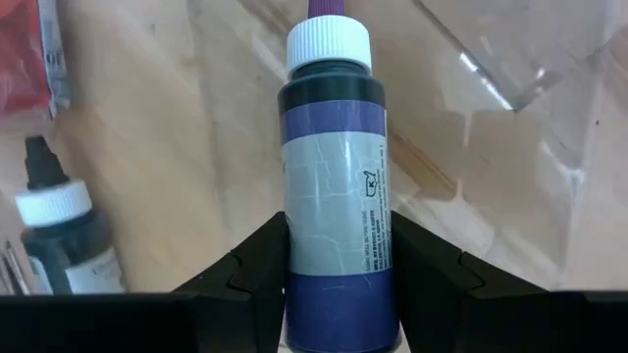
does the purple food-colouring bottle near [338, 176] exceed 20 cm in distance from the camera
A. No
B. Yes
A. No
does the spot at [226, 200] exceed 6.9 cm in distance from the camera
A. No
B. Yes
B. Yes
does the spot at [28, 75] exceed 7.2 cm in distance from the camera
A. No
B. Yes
B. Yes
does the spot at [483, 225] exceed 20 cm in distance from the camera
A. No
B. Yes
A. No
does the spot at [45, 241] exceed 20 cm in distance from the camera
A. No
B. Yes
A. No
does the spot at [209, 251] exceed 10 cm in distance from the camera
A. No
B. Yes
B. Yes
